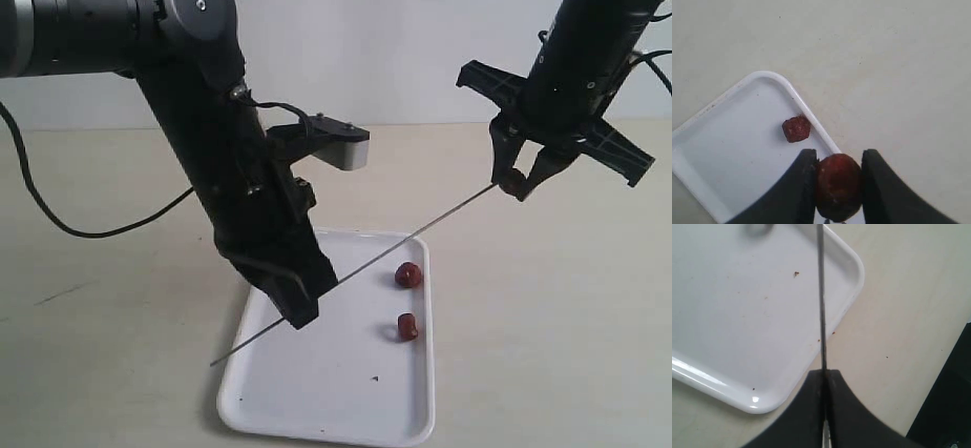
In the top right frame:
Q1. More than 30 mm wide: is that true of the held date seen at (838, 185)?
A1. no

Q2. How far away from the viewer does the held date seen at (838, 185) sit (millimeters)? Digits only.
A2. 104

